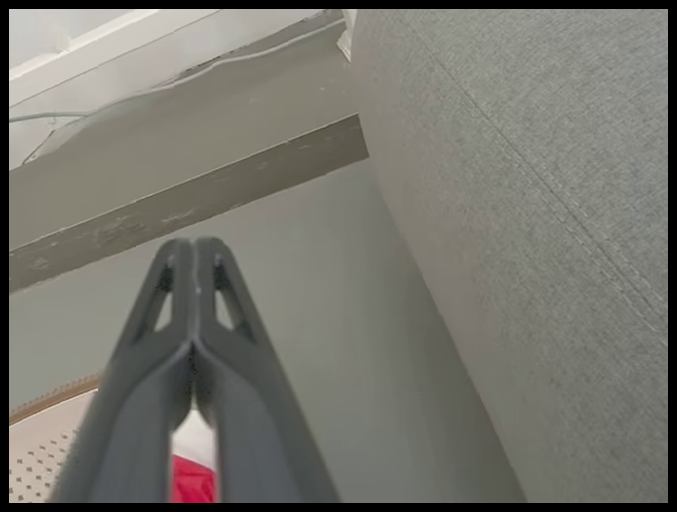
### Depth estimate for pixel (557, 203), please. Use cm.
Around 27.5 cm.

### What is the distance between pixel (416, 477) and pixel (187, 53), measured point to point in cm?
Around 78.1 cm.

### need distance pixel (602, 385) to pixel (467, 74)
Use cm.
Around 17.7 cm.

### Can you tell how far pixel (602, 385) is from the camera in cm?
Around 24.8 cm.

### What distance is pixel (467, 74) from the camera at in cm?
Around 34.4 cm.

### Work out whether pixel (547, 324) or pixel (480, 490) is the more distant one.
Pixel (480, 490).

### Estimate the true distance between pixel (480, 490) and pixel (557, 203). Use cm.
Around 30.9 cm.

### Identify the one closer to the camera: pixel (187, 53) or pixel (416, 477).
Pixel (416, 477).

